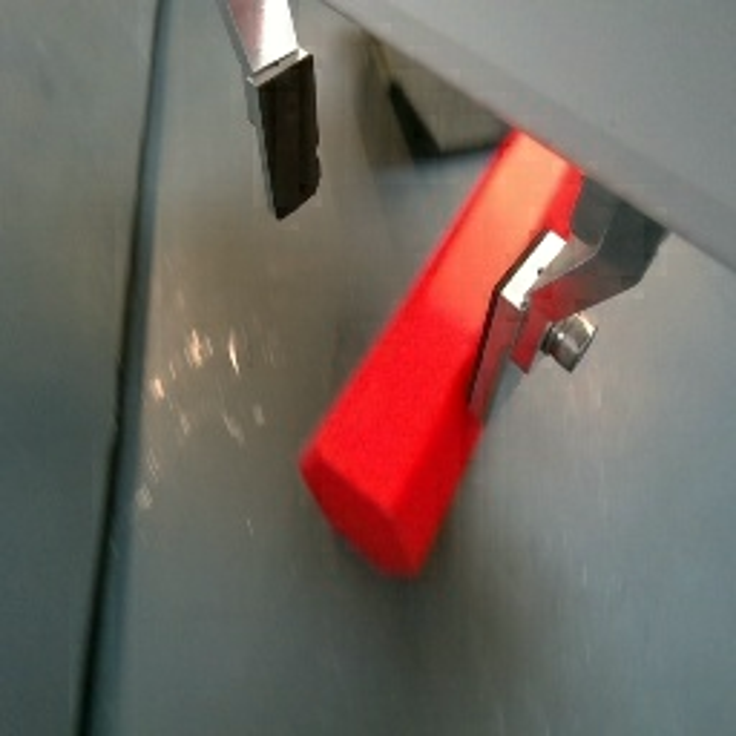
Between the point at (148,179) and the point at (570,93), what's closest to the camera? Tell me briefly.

The point at (570,93) is the nearer one.

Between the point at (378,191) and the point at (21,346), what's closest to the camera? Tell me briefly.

The point at (21,346) is the nearer one.

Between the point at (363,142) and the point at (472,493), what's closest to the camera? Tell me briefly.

The point at (472,493) is the nearer one.

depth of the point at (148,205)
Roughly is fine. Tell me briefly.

Its depth is about 22 cm.

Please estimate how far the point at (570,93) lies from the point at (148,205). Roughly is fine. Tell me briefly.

Roughly 21 cm.

